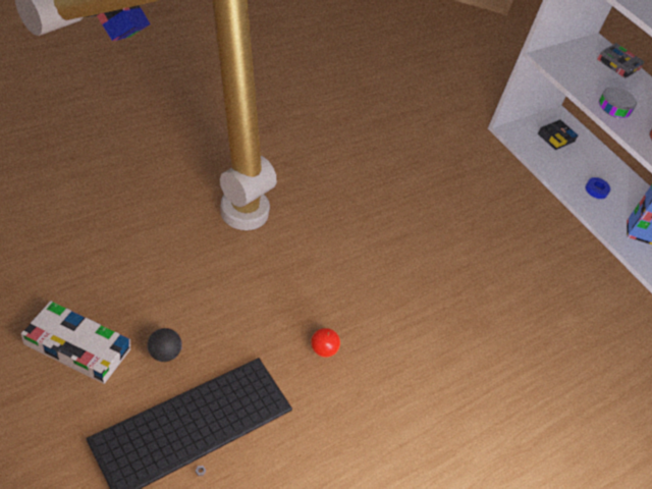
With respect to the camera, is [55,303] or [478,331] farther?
[478,331]

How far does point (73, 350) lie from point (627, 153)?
162.1 centimetres

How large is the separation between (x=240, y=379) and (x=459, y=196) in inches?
31.36

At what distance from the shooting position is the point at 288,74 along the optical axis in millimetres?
2149

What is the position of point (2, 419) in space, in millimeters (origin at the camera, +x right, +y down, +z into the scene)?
(-581, 314, 1367)

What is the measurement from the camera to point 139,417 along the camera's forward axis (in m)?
1.393

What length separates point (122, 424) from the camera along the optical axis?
1383mm

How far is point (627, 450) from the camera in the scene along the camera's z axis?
153.5 centimetres

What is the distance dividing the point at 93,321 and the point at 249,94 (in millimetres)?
547

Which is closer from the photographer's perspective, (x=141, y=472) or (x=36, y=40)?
(x=141, y=472)

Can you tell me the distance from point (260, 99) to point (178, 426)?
3.256 feet

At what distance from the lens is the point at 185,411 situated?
4.646 ft

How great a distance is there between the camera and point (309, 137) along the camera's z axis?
199.3cm

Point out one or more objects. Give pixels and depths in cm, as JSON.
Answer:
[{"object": "ball", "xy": [164, 344], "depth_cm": 144.8}, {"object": "box", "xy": [76, 341], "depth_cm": 144.7}, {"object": "keyboard", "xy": [187, 427], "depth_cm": 139.6}]

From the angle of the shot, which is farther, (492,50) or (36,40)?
(492,50)

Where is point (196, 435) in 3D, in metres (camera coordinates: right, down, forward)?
(-0.238, 0.351, 1.388)

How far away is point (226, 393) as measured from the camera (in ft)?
4.766

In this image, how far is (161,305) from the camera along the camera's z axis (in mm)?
1578
